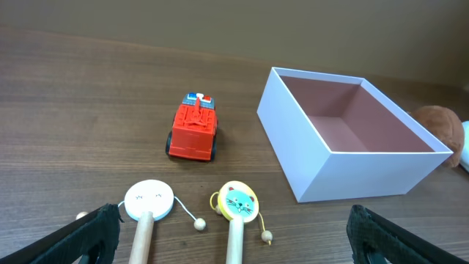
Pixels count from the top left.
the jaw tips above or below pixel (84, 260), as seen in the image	above
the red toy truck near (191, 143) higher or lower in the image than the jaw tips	higher
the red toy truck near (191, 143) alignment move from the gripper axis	2.0 in left; 2.5 in down
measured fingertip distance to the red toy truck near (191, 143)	7.6 in
